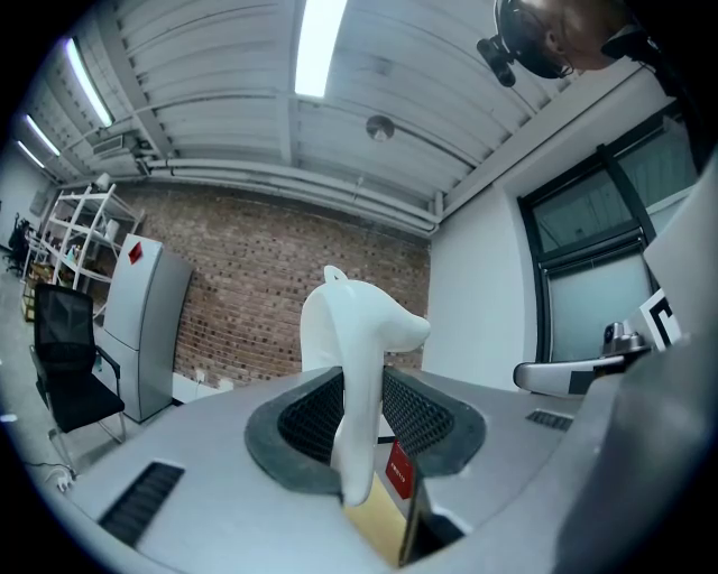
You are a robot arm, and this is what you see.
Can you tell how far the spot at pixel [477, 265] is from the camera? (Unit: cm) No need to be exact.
134
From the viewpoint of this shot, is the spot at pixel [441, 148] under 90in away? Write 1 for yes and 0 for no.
1
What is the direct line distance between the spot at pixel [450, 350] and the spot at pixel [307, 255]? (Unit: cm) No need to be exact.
165
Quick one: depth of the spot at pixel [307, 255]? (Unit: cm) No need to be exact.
163
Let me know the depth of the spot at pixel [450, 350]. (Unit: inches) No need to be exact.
56
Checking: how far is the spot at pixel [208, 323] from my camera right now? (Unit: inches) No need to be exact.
48
